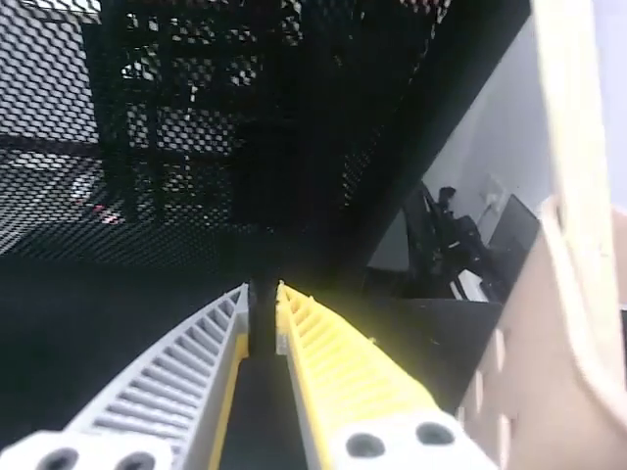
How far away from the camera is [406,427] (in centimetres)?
7.6

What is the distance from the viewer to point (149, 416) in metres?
0.081

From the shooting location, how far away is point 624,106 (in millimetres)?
619

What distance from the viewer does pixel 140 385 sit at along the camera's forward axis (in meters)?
0.087

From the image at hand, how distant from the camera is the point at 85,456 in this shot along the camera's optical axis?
68mm

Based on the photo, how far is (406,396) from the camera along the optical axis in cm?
8.6

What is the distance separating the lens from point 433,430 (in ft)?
0.253

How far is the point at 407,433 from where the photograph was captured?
7.5 centimetres

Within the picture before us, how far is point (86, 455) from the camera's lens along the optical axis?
68 mm

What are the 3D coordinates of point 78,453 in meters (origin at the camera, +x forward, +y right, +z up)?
(0.068, -0.034, -0.034)
